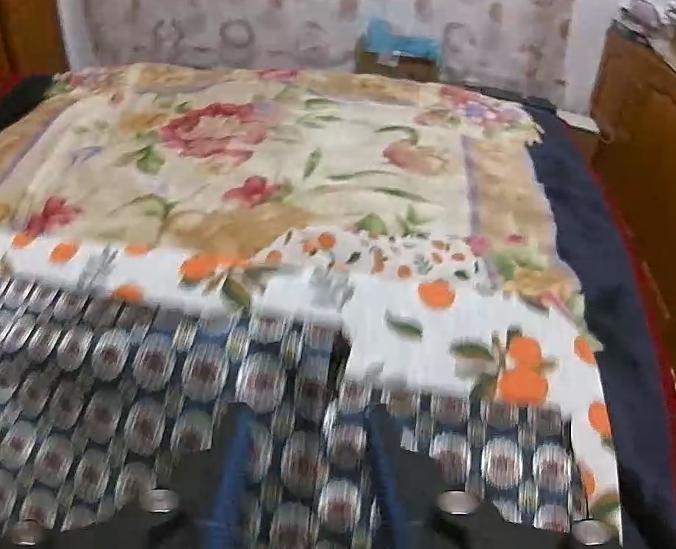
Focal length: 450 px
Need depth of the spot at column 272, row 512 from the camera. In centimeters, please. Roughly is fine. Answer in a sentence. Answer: Along the camera's viewing axis, the spot at column 272, row 512 is 15 cm out.
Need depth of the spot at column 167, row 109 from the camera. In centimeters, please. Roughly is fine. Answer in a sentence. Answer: Along the camera's viewing axis, the spot at column 167, row 109 is 103 cm out.
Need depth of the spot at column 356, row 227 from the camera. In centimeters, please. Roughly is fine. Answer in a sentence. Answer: Along the camera's viewing axis, the spot at column 356, row 227 is 70 cm out.
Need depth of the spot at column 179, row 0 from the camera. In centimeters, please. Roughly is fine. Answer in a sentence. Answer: Along the camera's viewing axis, the spot at column 179, row 0 is 162 cm out.
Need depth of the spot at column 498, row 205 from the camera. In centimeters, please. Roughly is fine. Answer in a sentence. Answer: Along the camera's viewing axis, the spot at column 498, row 205 is 80 cm out.
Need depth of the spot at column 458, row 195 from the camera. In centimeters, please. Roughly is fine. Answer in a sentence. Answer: Along the camera's viewing axis, the spot at column 458, row 195 is 81 cm out.
